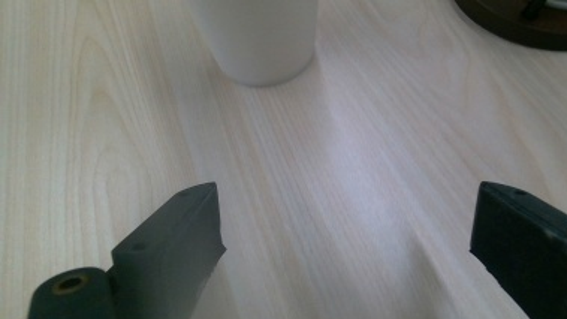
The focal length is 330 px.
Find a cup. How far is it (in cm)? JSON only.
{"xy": [258, 32], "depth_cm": 13.7}
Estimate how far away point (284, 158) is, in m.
0.149
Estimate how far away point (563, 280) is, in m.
0.065
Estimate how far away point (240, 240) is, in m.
0.134
